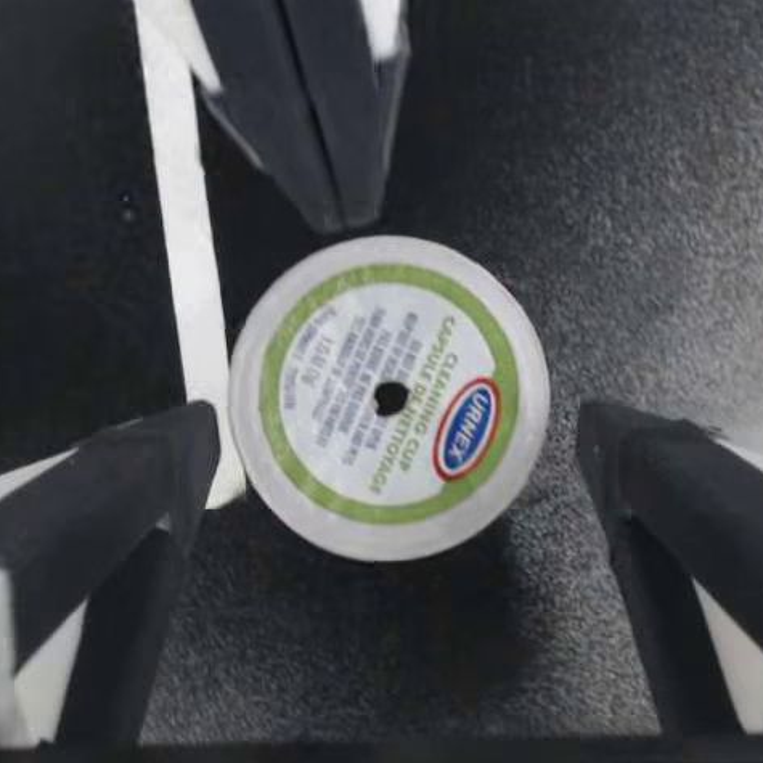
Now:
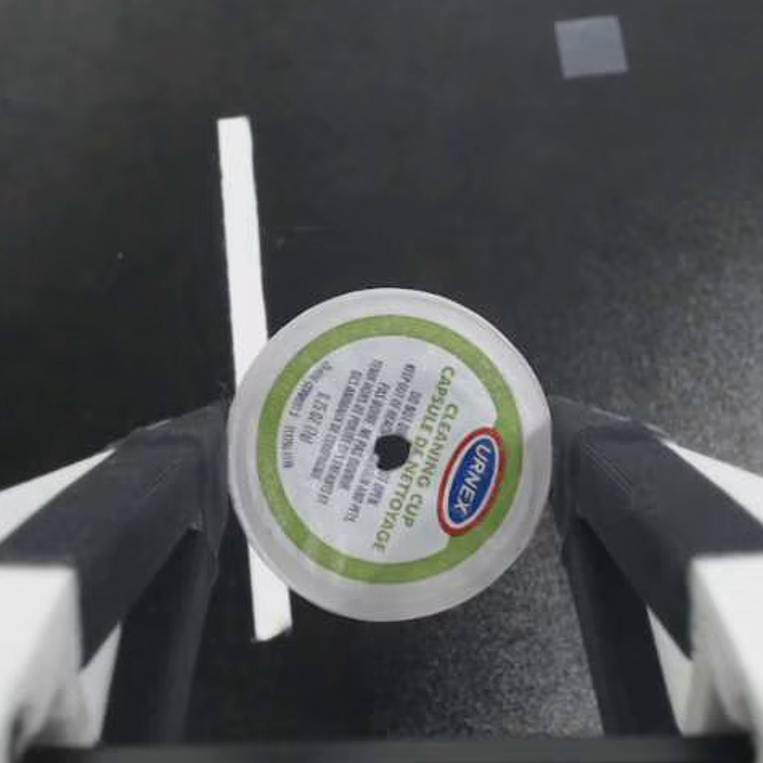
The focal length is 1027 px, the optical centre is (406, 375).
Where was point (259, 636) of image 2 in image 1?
[205, 505]
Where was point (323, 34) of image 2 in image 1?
out of view
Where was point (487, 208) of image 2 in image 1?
out of view
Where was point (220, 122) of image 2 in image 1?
out of view
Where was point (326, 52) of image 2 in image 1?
out of view
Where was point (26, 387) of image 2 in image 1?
out of view
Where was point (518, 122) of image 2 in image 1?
out of view
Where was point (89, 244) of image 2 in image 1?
out of view
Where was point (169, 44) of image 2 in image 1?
out of view
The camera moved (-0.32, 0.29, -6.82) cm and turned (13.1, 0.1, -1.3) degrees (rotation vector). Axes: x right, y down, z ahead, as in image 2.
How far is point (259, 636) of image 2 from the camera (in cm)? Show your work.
Same point in image 1: (205, 505)
Lens distortion: small
Corrected for the turn = (205, 505) rotated by (-13.1, -0.1, 1.3) degrees = (186, 750)
Parallax in y = 750 - 636 = 114 px
Pixels from centre = 750 - 375 = 375 px
Depth = (focal length · move down - pixels from centre · move ahead) / parallax = (1027 · 0.29 - 375 · (-6.82)) / 114 = (297.83 - (-2557.5)) / 114 = 2855.33 / 114 = 25.0 cm
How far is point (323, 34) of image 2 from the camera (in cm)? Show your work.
Same point in image 1: out of view, so can't triangulate
Depth by eye ≈ 29.1 cm
